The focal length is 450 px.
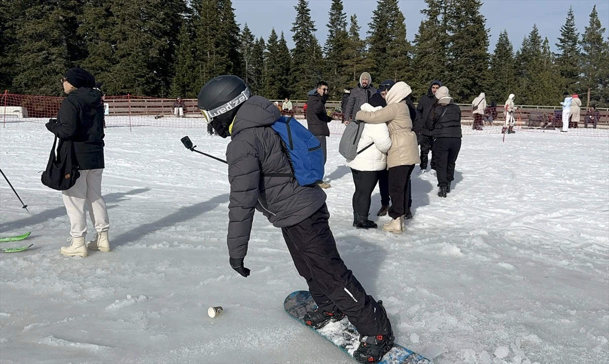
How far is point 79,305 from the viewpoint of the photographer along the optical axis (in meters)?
3.51

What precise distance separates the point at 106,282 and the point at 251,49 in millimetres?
70158

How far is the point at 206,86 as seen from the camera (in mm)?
2691

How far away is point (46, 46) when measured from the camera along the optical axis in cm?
4509

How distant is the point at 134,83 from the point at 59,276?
45.3m

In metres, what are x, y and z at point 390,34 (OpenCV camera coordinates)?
(10.28, -17.72, 54.12)

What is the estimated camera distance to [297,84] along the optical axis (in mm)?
56594

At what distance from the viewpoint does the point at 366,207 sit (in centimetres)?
575

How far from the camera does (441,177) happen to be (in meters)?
7.80

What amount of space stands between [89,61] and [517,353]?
5145cm

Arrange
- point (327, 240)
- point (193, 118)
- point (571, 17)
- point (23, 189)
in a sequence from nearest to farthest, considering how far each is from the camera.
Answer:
point (327, 240)
point (23, 189)
point (193, 118)
point (571, 17)

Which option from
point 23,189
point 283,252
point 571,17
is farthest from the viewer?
point 571,17

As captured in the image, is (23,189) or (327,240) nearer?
(327,240)

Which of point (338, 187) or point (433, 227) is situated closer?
point (433, 227)

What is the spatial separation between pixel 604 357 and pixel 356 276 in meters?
1.96

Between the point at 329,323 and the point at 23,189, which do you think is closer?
the point at 329,323

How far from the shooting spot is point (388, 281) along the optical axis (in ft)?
13.5

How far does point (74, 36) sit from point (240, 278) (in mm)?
52862

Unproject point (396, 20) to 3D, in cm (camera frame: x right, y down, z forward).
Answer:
(1096, -1941, 5391)

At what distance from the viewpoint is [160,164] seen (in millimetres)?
10859

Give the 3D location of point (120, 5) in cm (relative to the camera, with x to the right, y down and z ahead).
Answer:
(-1876, -1804, 4594)

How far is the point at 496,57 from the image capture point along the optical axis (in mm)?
63938

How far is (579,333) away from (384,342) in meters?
1.55
